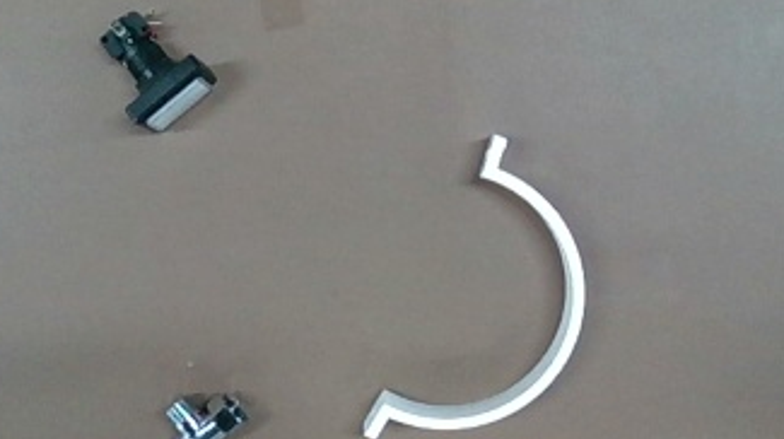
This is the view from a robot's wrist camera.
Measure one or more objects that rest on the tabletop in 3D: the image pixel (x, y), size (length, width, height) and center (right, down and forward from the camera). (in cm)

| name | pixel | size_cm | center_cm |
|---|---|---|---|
| white curved plastic part | [389, 406] | [19.1, 9.7, 1.7] | [6.2, 5.9, 55.9] |

